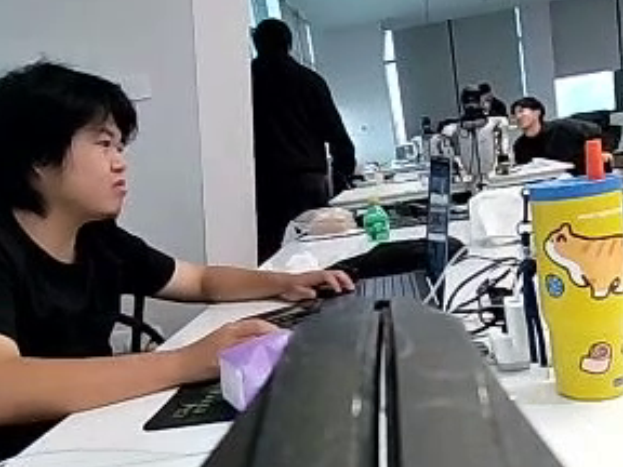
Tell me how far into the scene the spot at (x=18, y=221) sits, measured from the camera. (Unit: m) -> about 1.07 m
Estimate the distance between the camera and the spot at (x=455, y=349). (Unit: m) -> about 0.08 m
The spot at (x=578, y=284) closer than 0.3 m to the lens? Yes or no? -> no
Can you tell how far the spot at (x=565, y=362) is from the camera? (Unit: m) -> about 0.60 m
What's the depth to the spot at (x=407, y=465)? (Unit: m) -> about 0.06 m
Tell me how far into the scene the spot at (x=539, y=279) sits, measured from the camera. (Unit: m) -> about 0.61 m
